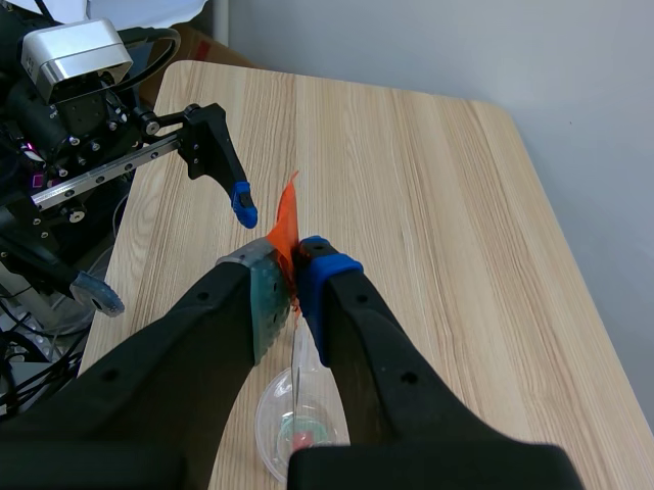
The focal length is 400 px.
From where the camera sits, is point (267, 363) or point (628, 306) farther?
point (628, 306)

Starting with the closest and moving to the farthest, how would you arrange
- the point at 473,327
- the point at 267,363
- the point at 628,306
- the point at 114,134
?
the point at 114,134
the point at 267,363
the point at 473,327
the point at 628,306

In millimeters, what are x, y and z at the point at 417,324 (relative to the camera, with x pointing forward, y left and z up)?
(461, -97, -94)

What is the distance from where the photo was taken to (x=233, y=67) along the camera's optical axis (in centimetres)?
65.2

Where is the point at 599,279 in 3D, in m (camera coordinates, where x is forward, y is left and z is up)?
(0.848, -0.570, -0.078)

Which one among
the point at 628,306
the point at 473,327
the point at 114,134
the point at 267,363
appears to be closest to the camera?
the point at 114,134

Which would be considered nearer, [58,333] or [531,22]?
[531,22]

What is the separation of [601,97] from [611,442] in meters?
0.520

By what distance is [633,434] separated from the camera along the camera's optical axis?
43.5 centimetres

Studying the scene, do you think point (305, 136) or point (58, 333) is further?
point (58, 333)

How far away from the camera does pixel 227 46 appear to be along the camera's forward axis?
0.968 m

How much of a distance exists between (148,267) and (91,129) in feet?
0.712

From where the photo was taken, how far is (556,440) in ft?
1.363

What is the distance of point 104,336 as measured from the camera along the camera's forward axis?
1.273 feet

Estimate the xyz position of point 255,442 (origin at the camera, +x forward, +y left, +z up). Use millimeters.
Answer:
(364, 71, -183)

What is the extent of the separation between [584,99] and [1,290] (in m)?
1.239

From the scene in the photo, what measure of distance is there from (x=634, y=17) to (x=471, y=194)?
334 mm

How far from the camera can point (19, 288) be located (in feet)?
2.924

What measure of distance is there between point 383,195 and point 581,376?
0.329 m

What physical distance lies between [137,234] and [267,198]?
16.0cm

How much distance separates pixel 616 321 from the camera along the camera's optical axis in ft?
2.904

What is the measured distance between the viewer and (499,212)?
584mm

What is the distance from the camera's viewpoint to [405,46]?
754 millimetres
